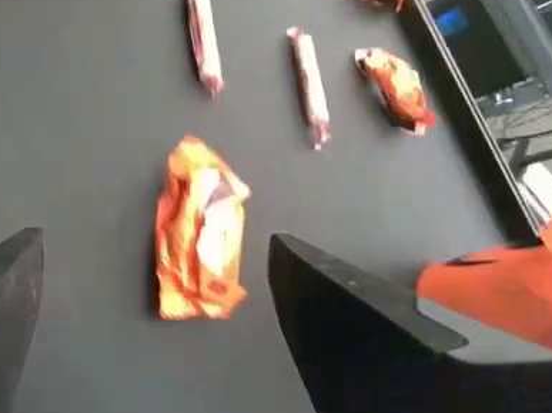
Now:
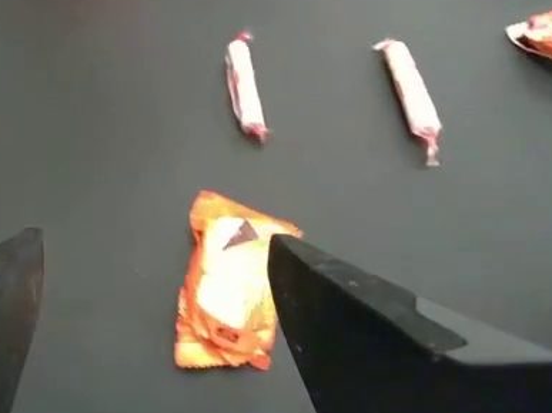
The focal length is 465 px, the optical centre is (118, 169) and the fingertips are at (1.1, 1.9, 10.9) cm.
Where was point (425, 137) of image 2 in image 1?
[319, 125]
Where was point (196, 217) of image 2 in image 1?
[179, 161]
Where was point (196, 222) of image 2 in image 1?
[178, 167]
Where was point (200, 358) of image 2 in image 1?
[180, 308]
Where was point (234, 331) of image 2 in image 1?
[224, 284]
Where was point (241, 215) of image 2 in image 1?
[217, 167]
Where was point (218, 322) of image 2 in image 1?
[214, 276]
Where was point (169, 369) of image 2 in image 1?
[144, 315]
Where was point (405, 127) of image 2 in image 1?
[302, 112]
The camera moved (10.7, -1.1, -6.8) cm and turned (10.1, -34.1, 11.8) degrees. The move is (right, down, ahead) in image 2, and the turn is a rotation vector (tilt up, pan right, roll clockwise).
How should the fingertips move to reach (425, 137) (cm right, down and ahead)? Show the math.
In image 1: (319, 125)
Lens distortion: small
Without the rotation = (319, 125) rotated by (-10.1, 34.1, -11.8) degrees = (817, 99)
Parallax in x = 817 - 425 = 392 px
Pixels from centre = 817 - 118 = 699 px
Depth = (focal length * move right - pixels from centre * move ahead) / parallax = (465 * 10.7 - 699 * (-6.8)) / 392 = (4975.5 - (-4753.2)) / 392 = 9728.7 / 392 = 24.8 cm
Right of the camera ~ 16.6 cm
Down from the camera ~ -1.8 cm
Offset = (right, down, depth) - fingertips = (16.6, -1.8, 24.8) - (1.1, 1.9, 10.9) = (15.5, -3.7, 13.9) cm
Between the fingers? no
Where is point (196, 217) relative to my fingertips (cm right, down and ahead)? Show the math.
In image 1: (179, 161)
Lens distortion: small
Without the rotation = (179, 161) rotated by (-10.1, 34.1, -11.8) degrees = (538, 204)
Parallax in x = 538 - 196 = 342 px
Pixels from centre = 538 - 118 = 420 px
Depth = (focal length * move right - pixels from centre * move ahead) / parallax = (465 * 10.7 - 420 * (-6.8)) / 342 = (4975.5 - (-2856)) / 342 = 7831.5 / 342 = 22.9 cm
Right of the camera = (x - centre x) * depth / focal length = (196 - 118) * 22.9 / 465 = 3.8 cm
Down from the camera = (y - centre y) * depth / focal length = (217 - 169) * 22.9 / 465 = 2.4 cm
Offset = (right, down, depth) - fingertips = (3.8, 2.4, 22.9) - (1.1, 1.9, 10.9) = (2.7, 0.5, 12.0) cm
Between the fingers? no
